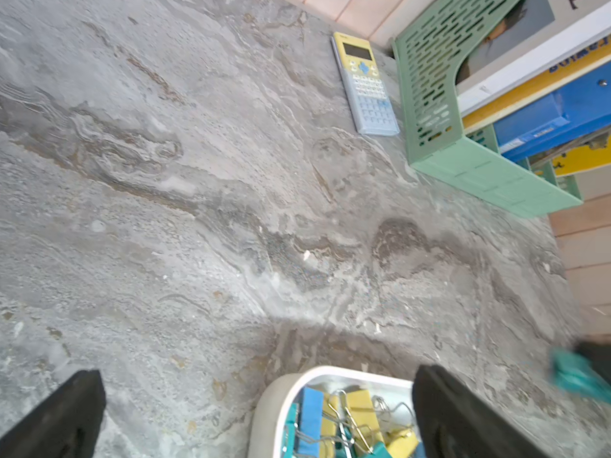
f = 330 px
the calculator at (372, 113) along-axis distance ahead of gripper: 41.6 cm
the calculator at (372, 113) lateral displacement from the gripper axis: Right by 16.7 cm
